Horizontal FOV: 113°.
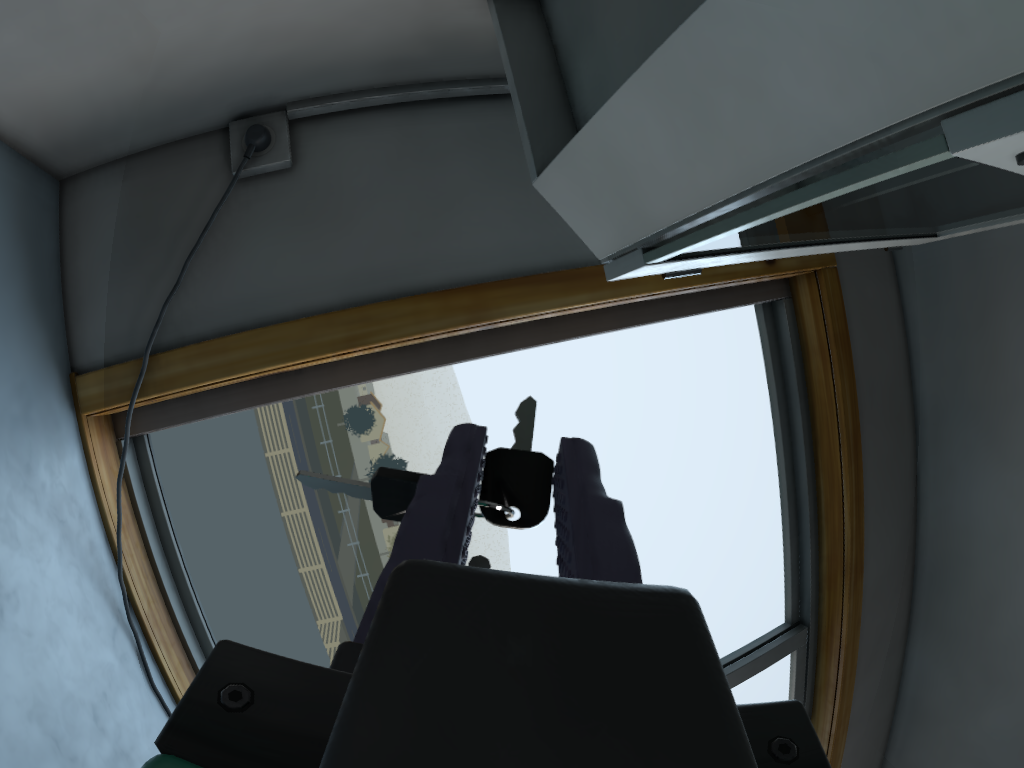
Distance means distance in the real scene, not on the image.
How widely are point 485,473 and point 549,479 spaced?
21 millimetres

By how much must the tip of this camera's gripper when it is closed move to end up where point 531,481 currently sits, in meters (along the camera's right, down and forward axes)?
(0.003, 0.009, -0.001)

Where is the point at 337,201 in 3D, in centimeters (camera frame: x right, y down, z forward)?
(-23.8, -24.9, 65.3)

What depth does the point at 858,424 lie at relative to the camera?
0.899 metres

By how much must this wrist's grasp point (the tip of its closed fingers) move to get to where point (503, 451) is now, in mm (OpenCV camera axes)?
(-6, -1, 3)

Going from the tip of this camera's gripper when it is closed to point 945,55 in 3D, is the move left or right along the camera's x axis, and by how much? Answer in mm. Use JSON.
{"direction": "right", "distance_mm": 178}

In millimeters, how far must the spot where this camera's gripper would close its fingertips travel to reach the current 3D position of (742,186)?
245

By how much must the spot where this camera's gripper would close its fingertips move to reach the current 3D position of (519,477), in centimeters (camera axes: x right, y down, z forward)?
(0.0, 0.7, -0.1)

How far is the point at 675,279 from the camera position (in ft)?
2.528

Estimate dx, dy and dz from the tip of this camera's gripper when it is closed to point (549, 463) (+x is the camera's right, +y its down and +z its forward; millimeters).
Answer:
(9, 3, 1)

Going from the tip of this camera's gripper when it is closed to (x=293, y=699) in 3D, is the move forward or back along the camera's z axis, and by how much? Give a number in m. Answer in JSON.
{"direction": "back", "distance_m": 0.117}

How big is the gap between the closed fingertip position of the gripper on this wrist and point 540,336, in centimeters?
65.2

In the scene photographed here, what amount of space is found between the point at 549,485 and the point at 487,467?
0.021m

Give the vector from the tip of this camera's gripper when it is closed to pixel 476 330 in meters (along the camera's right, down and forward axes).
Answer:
(-0.056, -0.102, 0.601)

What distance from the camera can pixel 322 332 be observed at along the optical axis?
0.634m

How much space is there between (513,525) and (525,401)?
4.3 cm

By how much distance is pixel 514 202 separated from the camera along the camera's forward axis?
0.719 metres

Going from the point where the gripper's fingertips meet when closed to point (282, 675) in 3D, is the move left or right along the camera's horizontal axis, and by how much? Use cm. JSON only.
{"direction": "left", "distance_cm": 3.1}

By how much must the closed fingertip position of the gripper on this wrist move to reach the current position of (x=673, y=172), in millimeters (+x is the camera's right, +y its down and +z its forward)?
(111, -172, 168)

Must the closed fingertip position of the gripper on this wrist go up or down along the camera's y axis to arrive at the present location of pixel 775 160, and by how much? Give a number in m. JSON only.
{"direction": "up", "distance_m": 0.154}
